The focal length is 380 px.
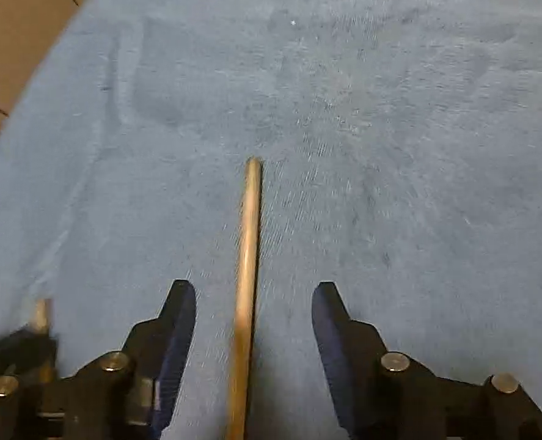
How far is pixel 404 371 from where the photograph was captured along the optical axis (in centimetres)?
7.9

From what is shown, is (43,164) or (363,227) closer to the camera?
(363,227)

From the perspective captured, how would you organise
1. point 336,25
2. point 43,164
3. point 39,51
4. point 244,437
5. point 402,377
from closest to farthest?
point 402,377 < point 244,437 < point 336,25 < point 43,164 < point 39,51

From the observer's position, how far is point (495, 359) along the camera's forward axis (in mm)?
131

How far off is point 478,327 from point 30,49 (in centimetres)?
106.8

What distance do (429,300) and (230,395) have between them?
9.5cm

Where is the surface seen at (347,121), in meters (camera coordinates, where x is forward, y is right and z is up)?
(0.183, 0.039, 0.049)

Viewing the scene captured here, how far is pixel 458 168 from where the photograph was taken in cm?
16.1

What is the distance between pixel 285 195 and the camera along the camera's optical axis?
0.584 ft

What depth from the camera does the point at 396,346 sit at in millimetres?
145

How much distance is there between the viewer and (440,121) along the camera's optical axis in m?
0.170

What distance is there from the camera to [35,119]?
250 mm

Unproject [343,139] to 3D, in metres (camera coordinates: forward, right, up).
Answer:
(0.180, 0.036, 0.039)

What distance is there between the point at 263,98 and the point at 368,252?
0.332 ft

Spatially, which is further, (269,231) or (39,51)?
(39,51)

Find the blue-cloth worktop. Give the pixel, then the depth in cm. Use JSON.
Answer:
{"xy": [367, 66], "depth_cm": 19.0}

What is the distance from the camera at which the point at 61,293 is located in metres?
0.191

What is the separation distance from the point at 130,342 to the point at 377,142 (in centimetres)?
14.1
